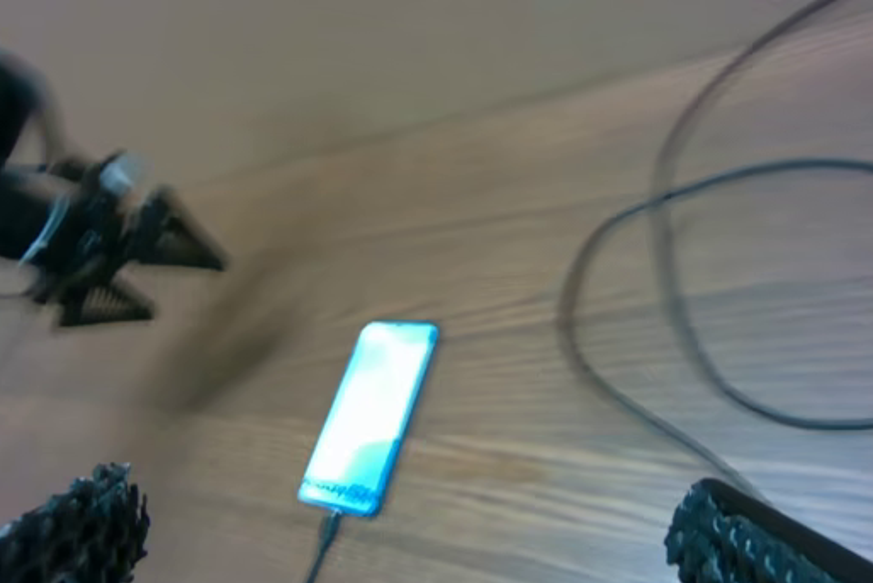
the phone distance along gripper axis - 0.264m.
